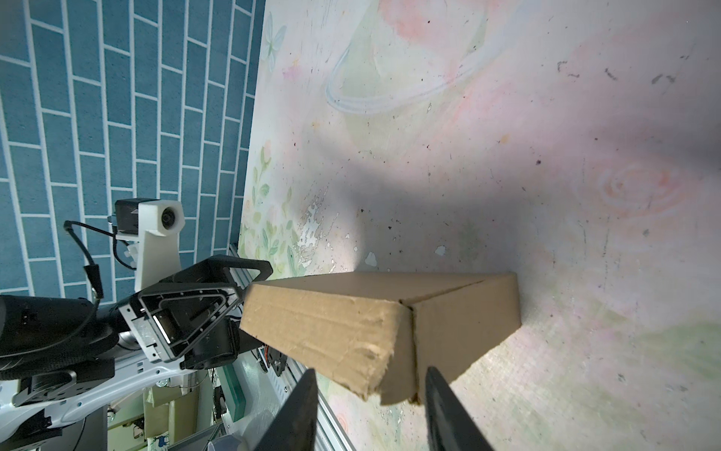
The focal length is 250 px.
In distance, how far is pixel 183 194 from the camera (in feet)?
2.074

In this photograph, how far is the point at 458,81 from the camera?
0.781ft

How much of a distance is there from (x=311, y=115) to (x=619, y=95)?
37.6 cm

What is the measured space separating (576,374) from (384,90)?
0.311m

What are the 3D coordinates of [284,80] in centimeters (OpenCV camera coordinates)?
(-15.8, -27.8, 48.5)

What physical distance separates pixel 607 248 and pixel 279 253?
1.611ft

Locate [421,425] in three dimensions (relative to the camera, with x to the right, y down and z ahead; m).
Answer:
(0.059, 0.193, 0.277)

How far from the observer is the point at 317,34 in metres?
0.403

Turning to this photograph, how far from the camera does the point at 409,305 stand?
111 mm

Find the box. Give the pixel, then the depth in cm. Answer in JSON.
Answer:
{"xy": [332, 316], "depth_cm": 13.7}

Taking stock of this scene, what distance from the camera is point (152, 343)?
216mm

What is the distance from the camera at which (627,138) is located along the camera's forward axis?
16.0 cm

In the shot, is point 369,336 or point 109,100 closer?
point 369,336

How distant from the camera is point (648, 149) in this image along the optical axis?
0.154 metres

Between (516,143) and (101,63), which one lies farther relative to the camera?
(101,63)

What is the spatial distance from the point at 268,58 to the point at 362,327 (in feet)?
1.991

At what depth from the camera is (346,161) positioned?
35.9 centimetres

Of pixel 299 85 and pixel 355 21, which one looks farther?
pixel 299 85
